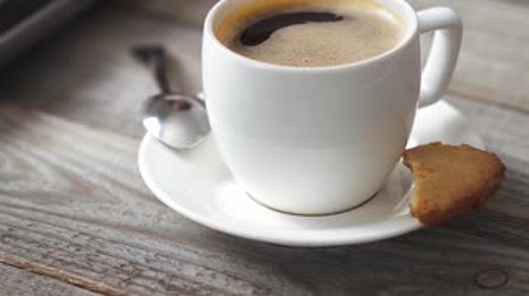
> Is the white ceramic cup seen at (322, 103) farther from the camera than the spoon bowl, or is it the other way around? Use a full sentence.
As for the white ceramic cup seen at (322, 103) and the spoon bowl, the farther away is the spoon bowl.
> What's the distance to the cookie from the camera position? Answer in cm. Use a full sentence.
The camera is separated from the cookie by 65.3 centimetres.
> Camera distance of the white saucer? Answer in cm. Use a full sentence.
The depth of the white saucer is 66.5 centimetres.
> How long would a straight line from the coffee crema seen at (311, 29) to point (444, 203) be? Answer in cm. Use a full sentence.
In the real scene, the coffee crema seen at (311, 29) and point (444, 203) are separated by 8.9 centimetres, point to point.
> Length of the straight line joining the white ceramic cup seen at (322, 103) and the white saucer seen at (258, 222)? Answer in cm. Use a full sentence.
The direct distance between the white ceramic cup seen at (322, 103) and the white saucer seen at (258, 222) works out to 6.4 centimetres.
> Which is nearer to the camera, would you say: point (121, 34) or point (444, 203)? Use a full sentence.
Point (121, 34) and point (444, 203) differ in depth, and the closer of them is point (444, 203).
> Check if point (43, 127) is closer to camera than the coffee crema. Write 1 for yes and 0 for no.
0
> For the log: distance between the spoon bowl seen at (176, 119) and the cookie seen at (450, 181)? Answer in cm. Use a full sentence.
The spoon bowl seen at (176, 119) and the cookie seen at (450, 181) sit about 13.5 centimetres from each other.
